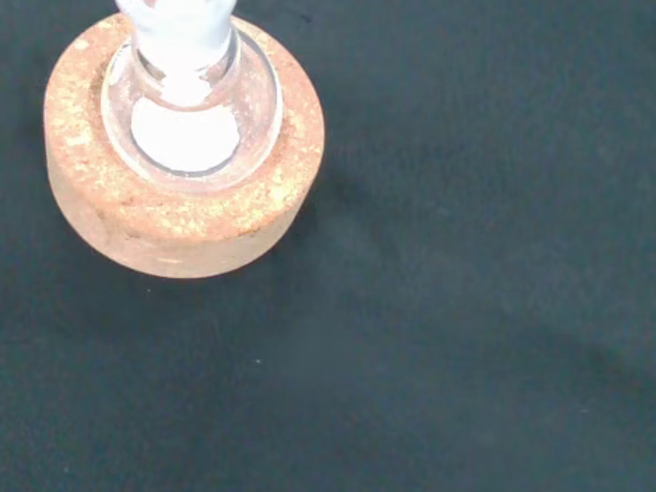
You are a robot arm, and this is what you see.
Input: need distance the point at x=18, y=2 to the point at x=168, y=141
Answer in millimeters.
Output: 85 millimeters
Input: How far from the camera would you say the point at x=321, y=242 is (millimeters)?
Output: 272 millimeters
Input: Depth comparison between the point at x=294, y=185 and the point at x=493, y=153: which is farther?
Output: the point at x=493, y=153
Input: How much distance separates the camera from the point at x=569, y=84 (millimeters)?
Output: 329 millimeters
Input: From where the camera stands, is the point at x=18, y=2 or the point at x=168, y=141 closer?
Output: the point at x=168, y=141
